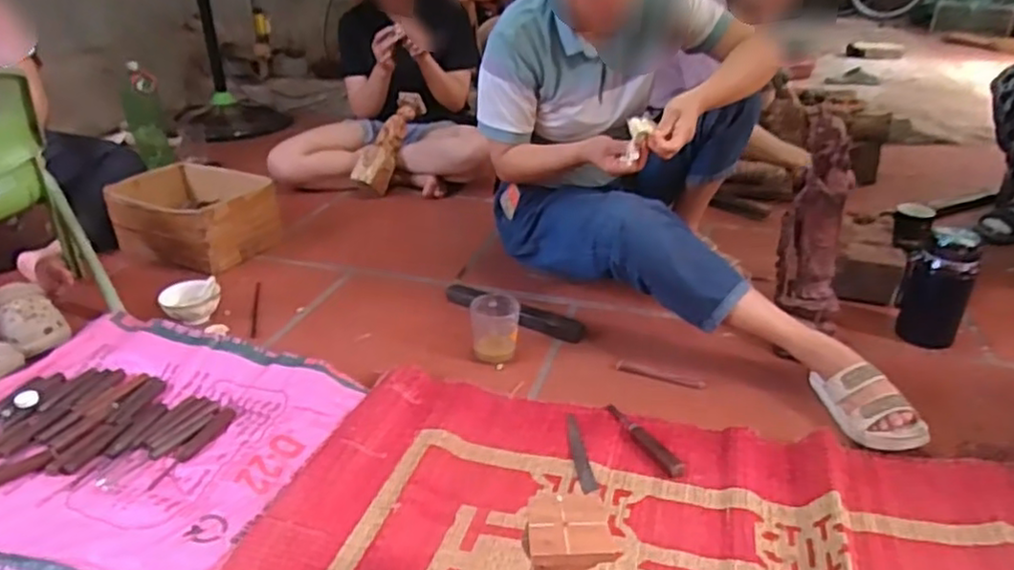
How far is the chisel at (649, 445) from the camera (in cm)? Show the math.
Opposite edges: (610, 404), (681, 475)
True span ≈ 14.8 cm
Span in the image = √((681 - 610)² + (475 - 404)²) = 100 px
Focal length ≈ 680 px
Distance = focal length · true span / span in the image = 680 · 14.8 / 100 = 100.6 cm
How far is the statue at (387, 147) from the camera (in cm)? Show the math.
Opposite edges: (412, 92), (364, 189)
True span ≈ 30.1 cm
Span in the image = √((412 - 364)² + (189 - 92)²) = 108 px
Distance = focal length · true span / span in the image = 680 · 30.1 / 108 = 189.5 cm
